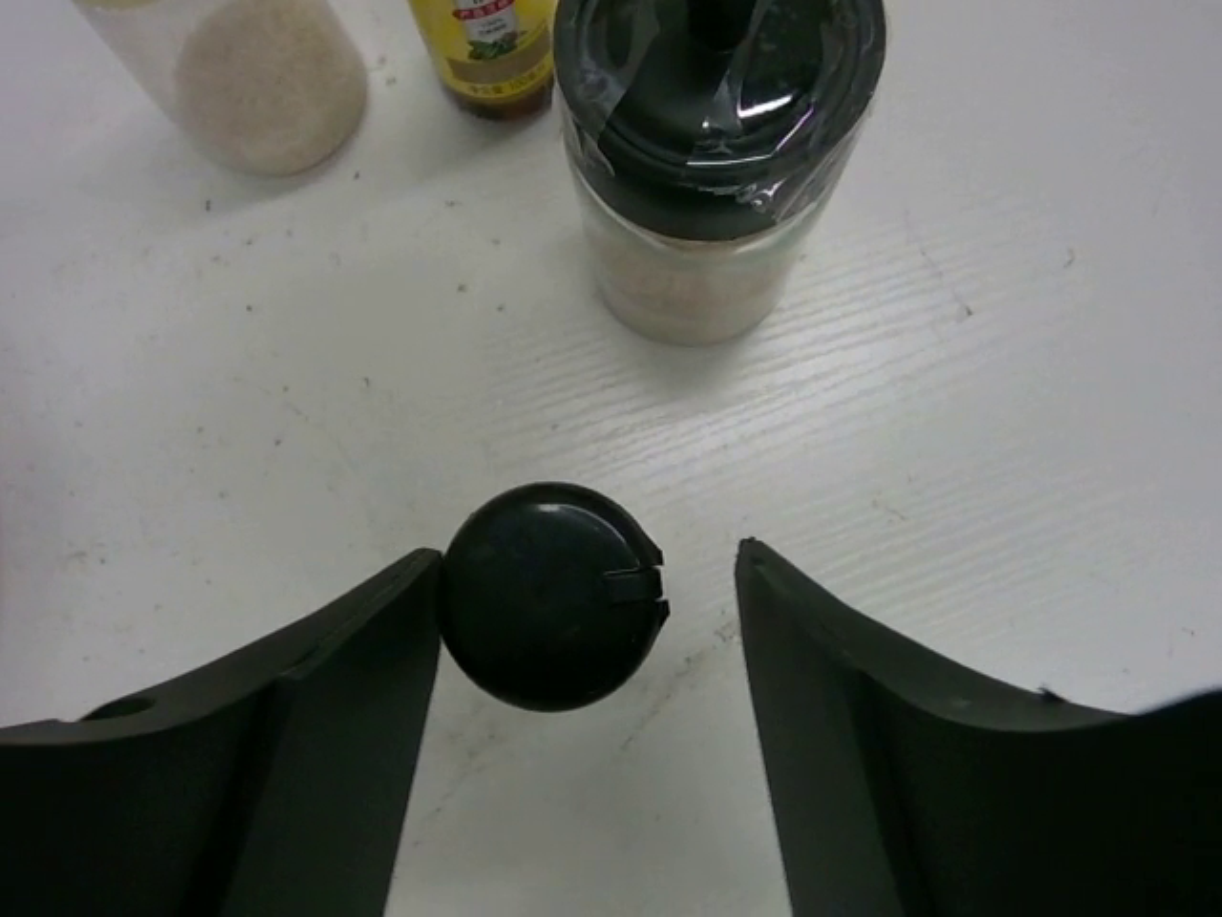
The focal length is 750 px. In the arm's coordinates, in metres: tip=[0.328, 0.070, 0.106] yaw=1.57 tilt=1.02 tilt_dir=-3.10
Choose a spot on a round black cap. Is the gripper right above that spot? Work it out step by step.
Round black cap: at (556, 597)
Spot straight below the gripper: (589, 562)
Gap right in the picture ≈ -0.004 m
Gap up in the picture ≈ -0.006 m
Picture right, in the arm's axes = (cos(yaw), sin(yaw)) = (cos(1.57), sin(1.57)) = (0.001, 1.000)
Picture up, in the arm's axes = (-sin(yaw), cos(yaw)) = (-1.000, 0.001)
Move = gap right × picture right + gap up × picture up = -0.004 × (0.001, 1.000) + (-0.006) × (-1.000, 0.001) = (0.006, -0.004) m
New position = tip + move = (0.328, 0.070) + (0.006, -0.004) = (0.334, 0.066) m
Distance to move = √(0.006² + (-0.004)²) = 0.007 m
Lined up (within 0.02 m)? 0.007 < 0.02, so yes
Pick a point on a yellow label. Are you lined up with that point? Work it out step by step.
Yellow label: at (484, 48)
Spot straight below the gripper: (589, 562)
Gap right in the picture ≈ -0.034 m
Gap up in the picture ≈ 0.148 m
Picture right, in the arm's axes = (cos(yaw), sin(yaw)) = (cos(1.57), sin(1.57)) = (0.001, 1.000)
Picture up, in the arm's axes = (-sin(yaw), cos(yaw)) = (-1.000, 0.001)
Move = gap right × picture right + gap up × picture up = -0.034 × (0.001, 1.000) + 0.148 × (-1.000, 0.001) = (-0.148, -0.034) m
New position = tip + move = (0.328, 0.070) + (-0.148, -0.034) = (0.180, 0.036) m
Distance to move = √((-0.148)² + (-0.034)²) = 0.152 m
Lined up (within 0.02 m)? 0.152 ≥ 0.02, so no
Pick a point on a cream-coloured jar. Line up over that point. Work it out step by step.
Cream-coloured jar: at (241, 67)
Spot straight below the gripper: (589, 562)
Gap right in the picture ≈ -0.101 m
Gap up in the picture ≈ 0.140 m
Picture right, in the arm's axes = (cos(yaw), sin(yaw)) = (cos(1.57), sin(1.57)) = (0.001, 1.000)
Picture up, in the arm's axes = (-sin(yaw), cos(yaw)) = (-1.000, 0.001)
Move = gap right × picture right + gap up × picture up = -0.101 × (0.001, 1.000) + 0.140 × (-1.000, 0.001) = (-0.140, -0.101) m
New position = tip + move = (0.328, 0.070) + (-0.140, -0.101) = (0.188, -0.031) m
Distance to move = √((-0.140)² + (-0.101)²) = 0.173 m
Lined up already (within 0.02 m)? 0.173 ≥ 0.02, so no
